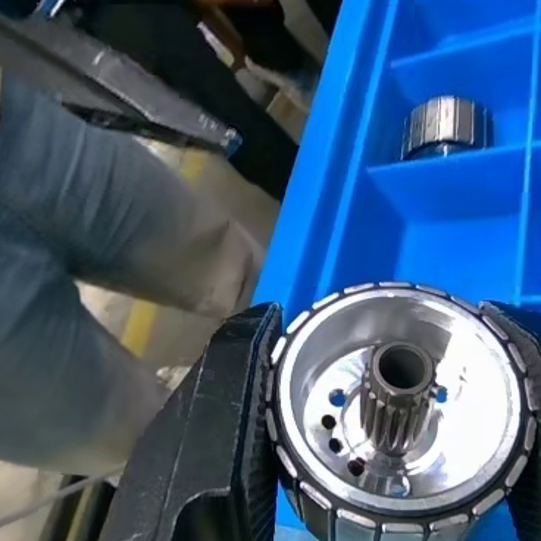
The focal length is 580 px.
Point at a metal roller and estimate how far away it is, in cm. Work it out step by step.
Position in the image: (403, 425)
Edges: (274, 443), (526, 402)
Apparent span = √((526 - 274)² + (443 - 402)²) = 255 px
Actual span ≈ 3.3 cm
Depth = focal length × actual span / apparent span = 580 × 3.3 / 255 = 7.5 cm
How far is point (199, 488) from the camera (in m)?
0.06
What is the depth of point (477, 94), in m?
0.21
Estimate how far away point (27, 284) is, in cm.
43.8
